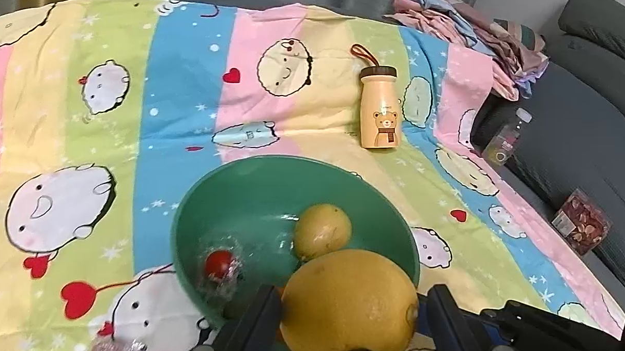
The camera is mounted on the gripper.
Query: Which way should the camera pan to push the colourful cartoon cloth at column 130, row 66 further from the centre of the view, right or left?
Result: right
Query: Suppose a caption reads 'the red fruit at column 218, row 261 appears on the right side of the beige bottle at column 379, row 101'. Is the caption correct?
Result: no
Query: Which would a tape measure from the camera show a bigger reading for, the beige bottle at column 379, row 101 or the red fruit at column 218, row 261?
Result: the beige bottle
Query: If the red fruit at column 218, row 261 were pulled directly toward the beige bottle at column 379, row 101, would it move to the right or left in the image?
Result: right
